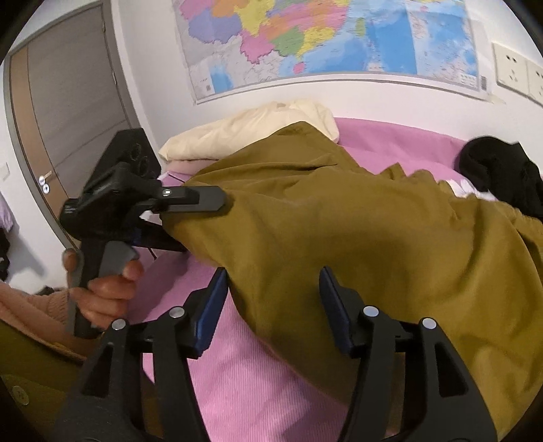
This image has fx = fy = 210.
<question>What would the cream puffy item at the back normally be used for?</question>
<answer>It looks like a pillow, which is used to rest your head on while lying down.</answer>
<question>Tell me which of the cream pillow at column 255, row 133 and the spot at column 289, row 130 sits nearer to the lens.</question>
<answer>spot at column 289, row 130</answer>
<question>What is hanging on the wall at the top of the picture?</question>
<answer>A colorful map.</answer>
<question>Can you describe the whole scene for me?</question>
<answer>A black robotic gripper reaches in over a bed, with its two dark fingers in front of a rumpled olive-brown cloth. The bed has a pink cover and a cream pillow, with a dark bundled item off to the right. Behind it are a white wall with a colorful map and, to the left, a grey door.</answer>
